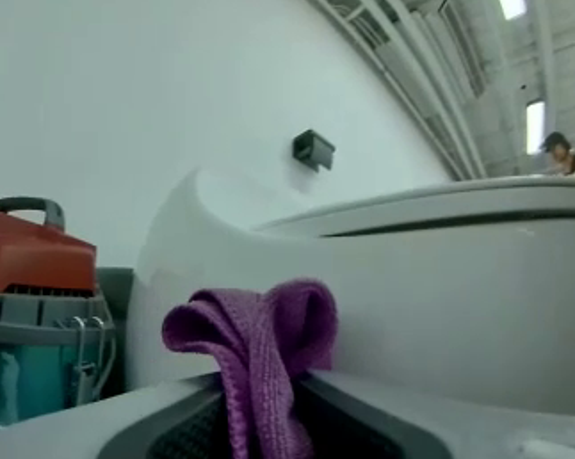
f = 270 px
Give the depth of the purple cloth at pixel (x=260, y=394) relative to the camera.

83 millimeters

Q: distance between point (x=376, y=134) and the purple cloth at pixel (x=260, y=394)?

2112 millimeters

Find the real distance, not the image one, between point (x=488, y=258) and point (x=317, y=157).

1061 millimeters

